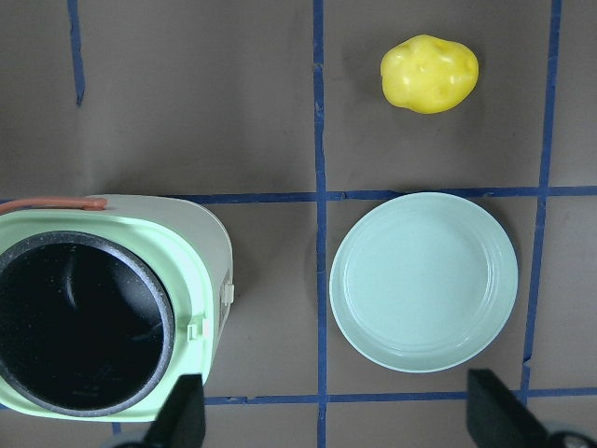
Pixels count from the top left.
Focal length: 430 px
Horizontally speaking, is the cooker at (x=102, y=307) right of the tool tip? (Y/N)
N
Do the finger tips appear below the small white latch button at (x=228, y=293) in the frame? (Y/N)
Y
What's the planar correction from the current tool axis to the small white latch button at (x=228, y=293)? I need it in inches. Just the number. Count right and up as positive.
(-3.1, -1.0)
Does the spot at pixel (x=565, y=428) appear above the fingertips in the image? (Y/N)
N
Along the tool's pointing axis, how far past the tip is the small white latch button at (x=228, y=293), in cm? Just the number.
23.1
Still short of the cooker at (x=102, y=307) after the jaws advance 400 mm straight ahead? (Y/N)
N
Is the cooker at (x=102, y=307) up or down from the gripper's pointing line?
down
